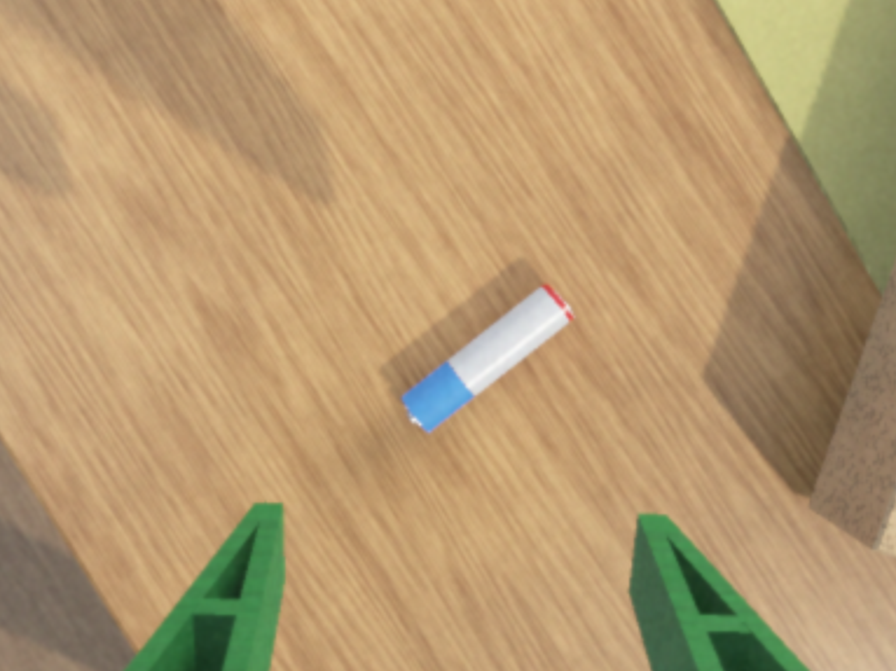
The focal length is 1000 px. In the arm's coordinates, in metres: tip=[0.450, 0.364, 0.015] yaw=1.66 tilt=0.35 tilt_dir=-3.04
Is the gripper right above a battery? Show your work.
Battery: at (487, 358)
Going straight down, the gripper lands at: (441, 446)
Offset right in the picture: about 0.010 m
Offset up in the picture: about 0.022 m
Picture right, in the arm's axes = (cos(yaw), sin(yaw)) = (cos(1.66), sin(1.66)) = (-0.089, 0.996)
Picture up, in the arm's axes = (-sin(yaw), cos(yaw)) = (-0.996, -0.089)
Move = offset right * picture right + offset up * picture up = 0.010 * (-0.089, 0.996) + 0.022 * (-0.996, -0.089) = (-0.023, 0.008) m
Target = tip + move = (0.450, 0.364) + (-0.023, 0.008) = (0.427, 0.372) m
Distance to move = sqrt((-0.023)^2 + 0.008^2) = 0.024 m
Lined up (within 0.02 m)? 0.024 >= 0.02, so no
